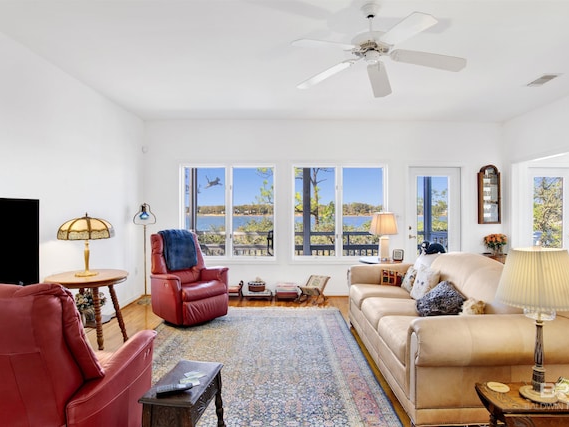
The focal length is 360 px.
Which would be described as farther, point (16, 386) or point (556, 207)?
point (556, 207)

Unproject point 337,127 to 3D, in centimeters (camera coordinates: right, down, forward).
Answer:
(81, -131, 545)

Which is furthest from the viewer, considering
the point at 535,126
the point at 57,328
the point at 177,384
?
the point at 535,126

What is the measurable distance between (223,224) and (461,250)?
12.2 ft

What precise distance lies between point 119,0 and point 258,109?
2599 mm

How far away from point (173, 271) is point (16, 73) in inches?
95.6

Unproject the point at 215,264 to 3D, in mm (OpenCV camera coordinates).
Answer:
(-1080, 798, 5605)

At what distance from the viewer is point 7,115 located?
289cm

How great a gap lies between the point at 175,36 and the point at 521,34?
2.73m

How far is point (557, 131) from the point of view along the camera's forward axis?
4.45m

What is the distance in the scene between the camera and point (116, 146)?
4.69m

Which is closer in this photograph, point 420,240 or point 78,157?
point 78,157

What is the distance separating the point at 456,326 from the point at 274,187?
3.89 meters

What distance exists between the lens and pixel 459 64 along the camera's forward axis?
242 centimetres

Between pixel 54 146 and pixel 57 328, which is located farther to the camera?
pixel 54 146

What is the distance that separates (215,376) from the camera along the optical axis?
6.06 ft

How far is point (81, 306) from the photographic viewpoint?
3357mm

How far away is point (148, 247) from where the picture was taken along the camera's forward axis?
5429 mm

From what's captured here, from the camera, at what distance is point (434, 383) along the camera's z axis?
6.46 feet

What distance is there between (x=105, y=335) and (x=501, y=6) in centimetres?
448

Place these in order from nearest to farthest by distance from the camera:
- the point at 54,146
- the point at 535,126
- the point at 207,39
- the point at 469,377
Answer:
1. the point at 469,377
2. the point at 207,39
3. the point at 54,146
4. the point at 535,126

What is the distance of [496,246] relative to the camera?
5.34 metres

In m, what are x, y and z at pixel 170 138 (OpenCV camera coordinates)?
(-1.75, -1.15, 5.49)
